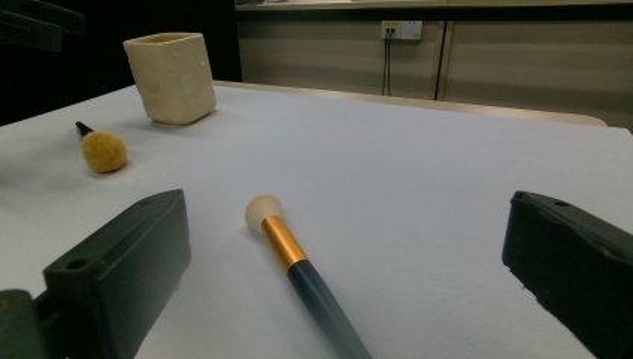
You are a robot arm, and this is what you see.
Q1. What is the distance between the camera and pixel (330, 199)?
A1. around 27.6 cm

Q2. Given 35 cm, is pixel (45, 103) nearer the camera than that?
A2. no

Q3. For this image, is the camera closer to pixel (230, 77) or not, when compared with pixel (127, 90)?
A3. no

Q4. Estimate depth: pixel (600, 311).
A4. around 6.5 cm

